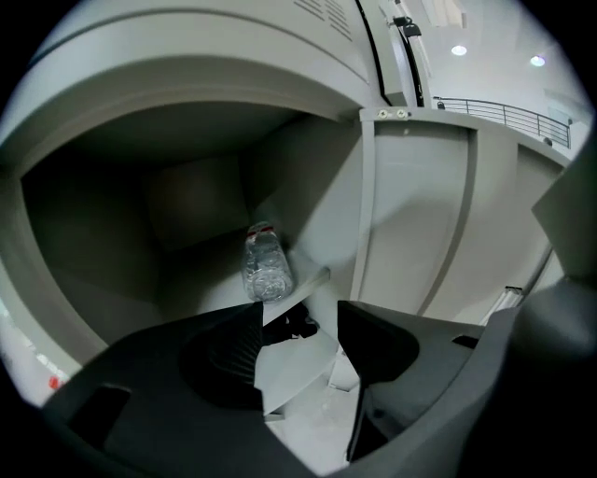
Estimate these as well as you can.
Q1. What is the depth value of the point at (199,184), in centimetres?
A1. 33.6cm.

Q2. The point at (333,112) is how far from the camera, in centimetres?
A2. 9.0cm.

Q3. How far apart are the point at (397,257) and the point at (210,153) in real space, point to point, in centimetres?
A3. 40.3cm.

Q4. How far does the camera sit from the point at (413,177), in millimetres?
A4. 97mm.

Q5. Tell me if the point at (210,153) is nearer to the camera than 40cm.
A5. Yes.

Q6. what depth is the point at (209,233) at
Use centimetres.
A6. 39.6cm.

